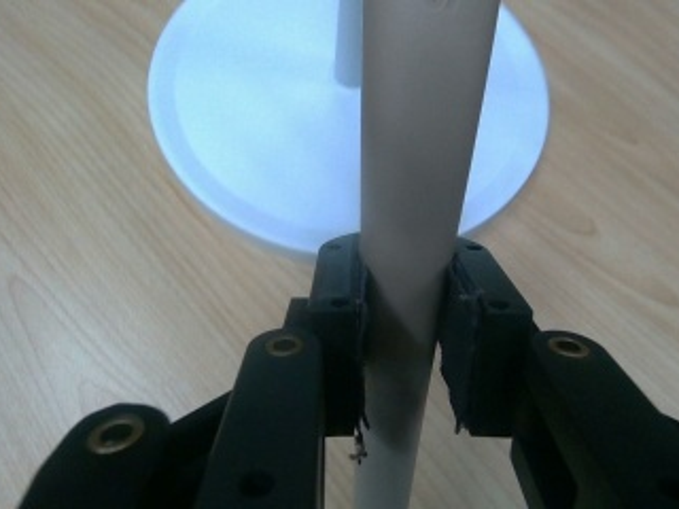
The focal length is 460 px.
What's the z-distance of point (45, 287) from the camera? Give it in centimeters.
~20.5 cm
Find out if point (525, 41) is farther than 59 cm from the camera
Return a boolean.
false
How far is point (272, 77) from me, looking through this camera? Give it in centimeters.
~24.3 cm
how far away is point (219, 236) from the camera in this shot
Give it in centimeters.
~21.6 cm
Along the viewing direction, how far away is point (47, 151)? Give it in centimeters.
~23.1 cm
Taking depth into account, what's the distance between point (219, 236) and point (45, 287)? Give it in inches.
~3.0 in
